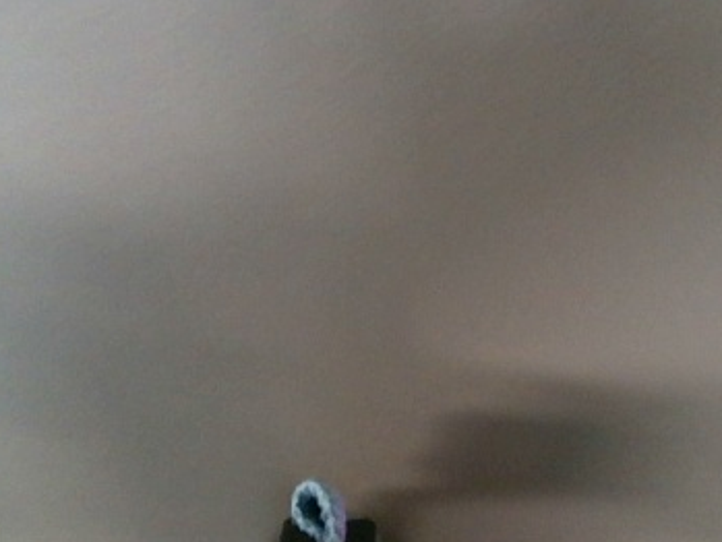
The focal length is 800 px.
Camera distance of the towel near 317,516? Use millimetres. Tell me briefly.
Looks like 156 mm.

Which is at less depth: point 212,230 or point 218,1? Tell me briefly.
Point 218,1 is nearer.

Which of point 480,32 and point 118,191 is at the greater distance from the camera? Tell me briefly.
Point 118,191 is more distant.

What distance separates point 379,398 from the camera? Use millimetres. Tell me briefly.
167 mm or so.

